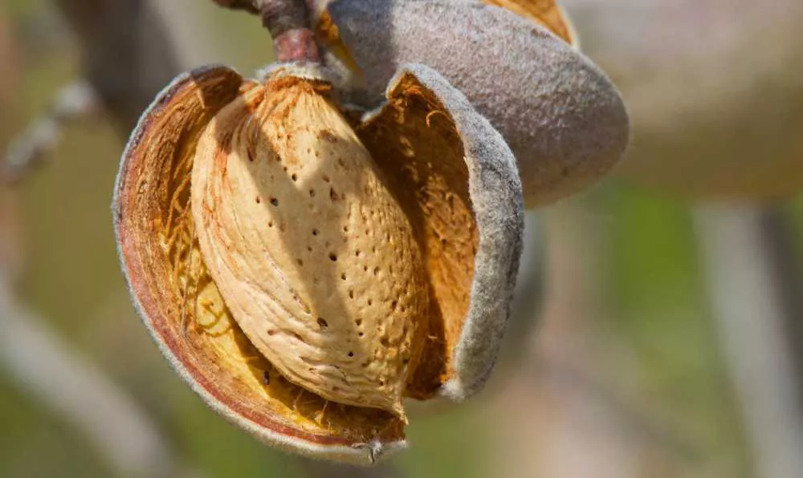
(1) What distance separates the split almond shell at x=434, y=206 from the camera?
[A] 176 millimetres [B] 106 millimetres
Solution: A
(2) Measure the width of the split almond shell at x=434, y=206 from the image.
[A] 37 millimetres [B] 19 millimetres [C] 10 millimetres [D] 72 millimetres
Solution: A
